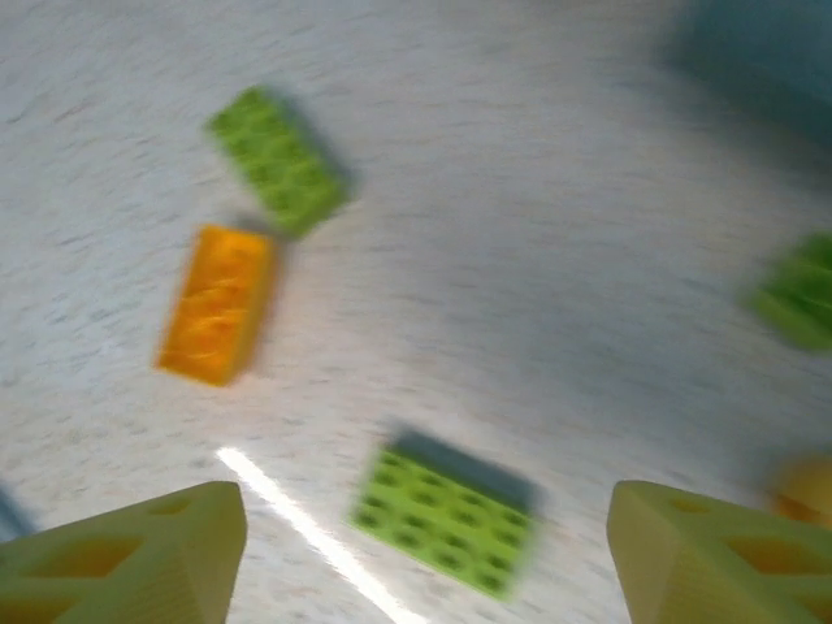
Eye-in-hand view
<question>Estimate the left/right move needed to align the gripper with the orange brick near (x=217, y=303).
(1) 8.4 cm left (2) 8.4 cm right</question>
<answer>(1)</answer>
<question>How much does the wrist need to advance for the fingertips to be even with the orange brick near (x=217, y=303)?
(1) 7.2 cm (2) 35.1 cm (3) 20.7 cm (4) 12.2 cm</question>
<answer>(4)</answer>
